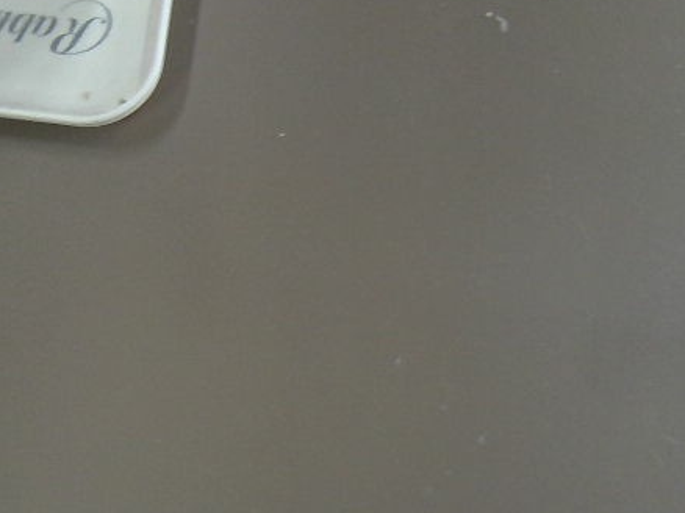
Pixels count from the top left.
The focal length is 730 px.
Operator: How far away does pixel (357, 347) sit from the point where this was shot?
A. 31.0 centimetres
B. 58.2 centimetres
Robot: A
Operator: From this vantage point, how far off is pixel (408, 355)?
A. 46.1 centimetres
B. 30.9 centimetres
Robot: B
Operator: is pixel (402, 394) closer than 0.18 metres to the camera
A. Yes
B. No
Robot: B
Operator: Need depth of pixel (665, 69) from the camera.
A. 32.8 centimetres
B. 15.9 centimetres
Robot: A
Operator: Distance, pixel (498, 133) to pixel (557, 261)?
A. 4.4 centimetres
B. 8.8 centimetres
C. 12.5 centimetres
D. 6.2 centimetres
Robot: D
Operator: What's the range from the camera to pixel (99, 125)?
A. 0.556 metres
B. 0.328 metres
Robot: B
